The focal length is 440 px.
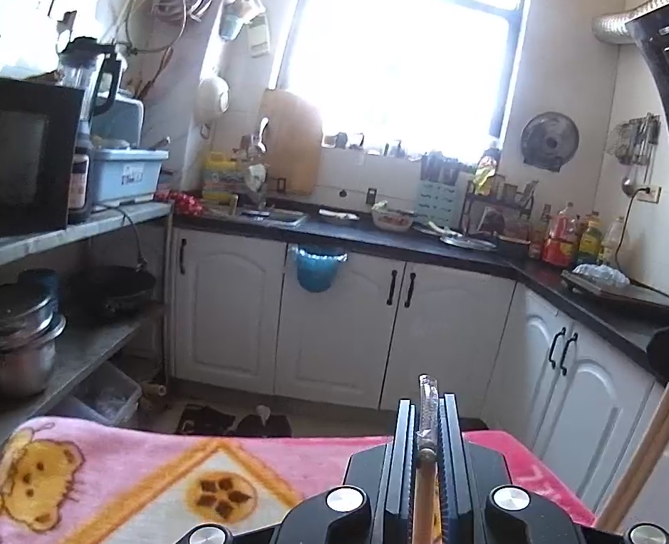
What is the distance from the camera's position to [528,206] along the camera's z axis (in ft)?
6.118

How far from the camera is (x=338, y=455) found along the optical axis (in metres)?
0.589

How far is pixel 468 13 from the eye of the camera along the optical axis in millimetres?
1908

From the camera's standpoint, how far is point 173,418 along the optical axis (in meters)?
1.465

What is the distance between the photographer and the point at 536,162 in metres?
1.893

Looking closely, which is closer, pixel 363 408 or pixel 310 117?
pixel 363 408

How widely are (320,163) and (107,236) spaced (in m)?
1.001

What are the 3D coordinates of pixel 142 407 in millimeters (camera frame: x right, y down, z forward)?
(-613, 396, 1229)

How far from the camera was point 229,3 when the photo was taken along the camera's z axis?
5.322 ft

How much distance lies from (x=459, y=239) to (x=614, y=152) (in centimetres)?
93.2

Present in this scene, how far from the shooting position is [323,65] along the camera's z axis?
1.994m

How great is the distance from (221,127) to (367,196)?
2.500 feet

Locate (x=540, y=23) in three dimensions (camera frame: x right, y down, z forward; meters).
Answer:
(0.963, -1.295, 1.795)

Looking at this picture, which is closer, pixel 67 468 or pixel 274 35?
pixel 67 468

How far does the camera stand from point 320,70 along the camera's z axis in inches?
78.67

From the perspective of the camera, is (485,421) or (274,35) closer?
(485,421)

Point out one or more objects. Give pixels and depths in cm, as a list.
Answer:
- pink cartoon-bear blanket (99,535): 36.6 cm

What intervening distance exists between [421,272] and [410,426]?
1.414m
